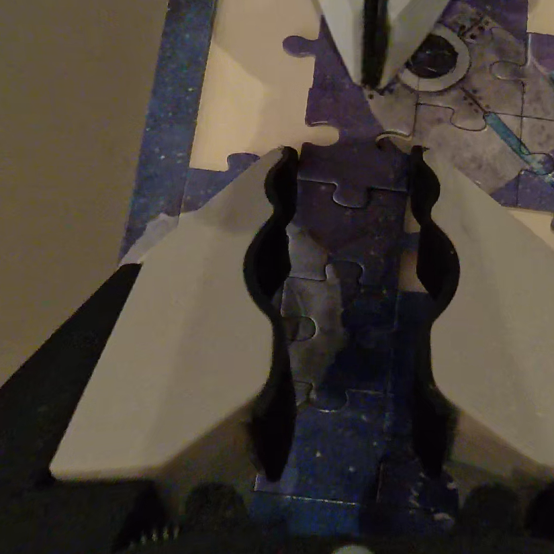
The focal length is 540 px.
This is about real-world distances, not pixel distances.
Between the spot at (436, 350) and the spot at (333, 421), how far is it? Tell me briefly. Roughly 7.4 centimetres in a straight line.
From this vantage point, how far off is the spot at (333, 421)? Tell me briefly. I'd estimate 14.7 centimetres.
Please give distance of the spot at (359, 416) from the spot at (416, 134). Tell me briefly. Approximately 7.9 centimetres.
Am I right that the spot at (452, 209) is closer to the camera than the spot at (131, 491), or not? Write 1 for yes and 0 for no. 0
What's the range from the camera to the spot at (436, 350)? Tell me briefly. 7.8 centimetres from the camera.
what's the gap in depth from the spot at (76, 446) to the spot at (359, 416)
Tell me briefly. 7.2 centimetres, approximately.
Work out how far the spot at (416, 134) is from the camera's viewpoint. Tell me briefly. About 14.8 centimetres.
